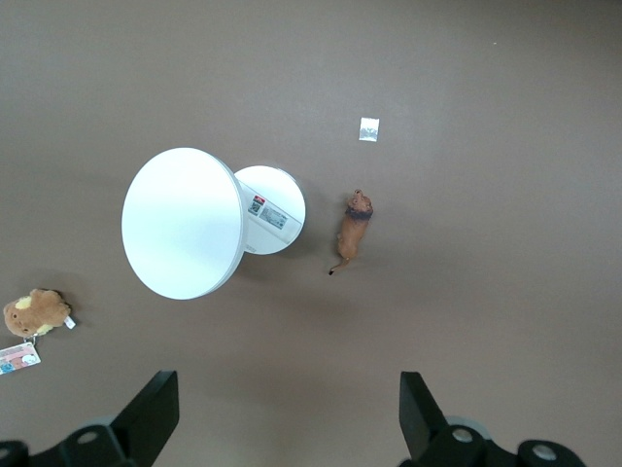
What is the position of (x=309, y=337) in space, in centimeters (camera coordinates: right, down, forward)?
(-0.7, 14.8, 56.3)

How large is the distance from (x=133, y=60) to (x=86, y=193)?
192mm

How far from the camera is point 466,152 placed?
51.1 centimetres

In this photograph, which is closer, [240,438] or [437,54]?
[437,54]

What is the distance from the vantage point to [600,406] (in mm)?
578

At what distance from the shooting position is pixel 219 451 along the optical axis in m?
0.603

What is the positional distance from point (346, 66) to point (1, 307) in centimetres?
61.2

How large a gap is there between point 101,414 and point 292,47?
2.038 feet

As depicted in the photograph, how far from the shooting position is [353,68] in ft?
1.612

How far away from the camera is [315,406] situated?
58.5 cm

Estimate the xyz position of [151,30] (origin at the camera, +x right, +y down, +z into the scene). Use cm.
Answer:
(-21.2, -26.9, 48.6)

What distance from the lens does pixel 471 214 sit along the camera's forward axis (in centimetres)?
52.7

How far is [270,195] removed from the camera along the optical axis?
48.9 cm

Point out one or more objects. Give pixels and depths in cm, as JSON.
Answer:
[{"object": "white stand", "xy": [271, 197], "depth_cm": 48.9}, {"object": "lion statue", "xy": [354, 231], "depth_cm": 47.7}, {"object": "fuzzy brown plush", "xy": [35, 310], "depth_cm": 53.3}, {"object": "small pale scrap", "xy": [368, 129], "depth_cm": 50.6}]

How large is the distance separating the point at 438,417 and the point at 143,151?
1.686ft

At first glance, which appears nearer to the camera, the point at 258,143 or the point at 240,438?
the point at 258,143

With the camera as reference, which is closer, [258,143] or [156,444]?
[156,444]

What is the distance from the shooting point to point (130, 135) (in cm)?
51.1
